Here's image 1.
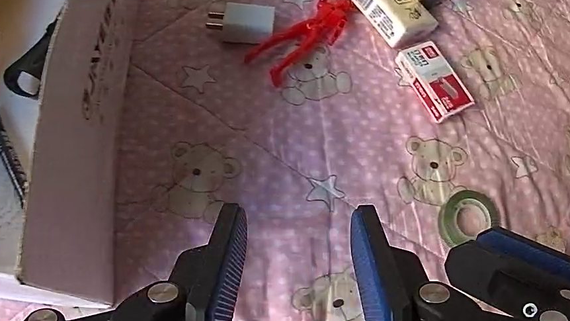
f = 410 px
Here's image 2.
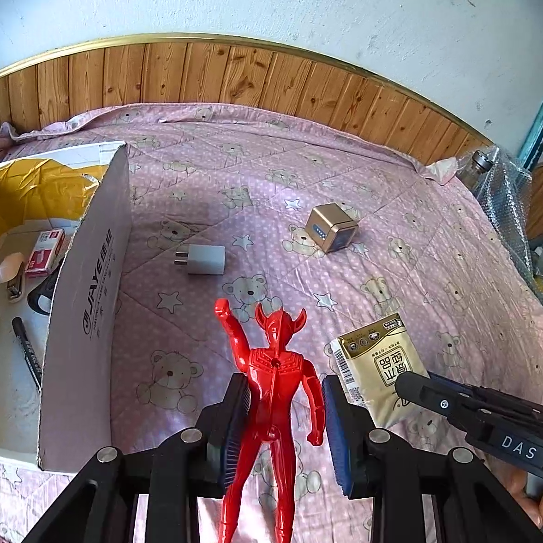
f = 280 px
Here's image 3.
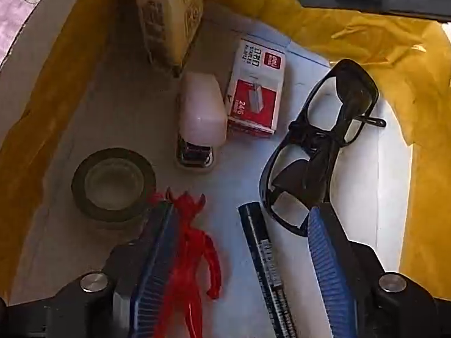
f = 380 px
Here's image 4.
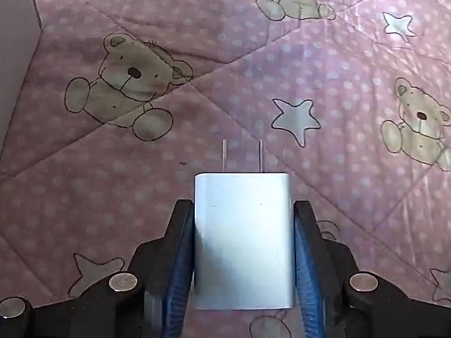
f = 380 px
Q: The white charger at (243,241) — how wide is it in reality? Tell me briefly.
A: Side to side, the width of the white charger at (243,241) is about 2.9 centimetres.
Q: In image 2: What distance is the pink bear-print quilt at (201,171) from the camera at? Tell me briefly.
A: Measured from the camera, the pink bear-print quilt at (201,171) is 40.8 centimetres away.
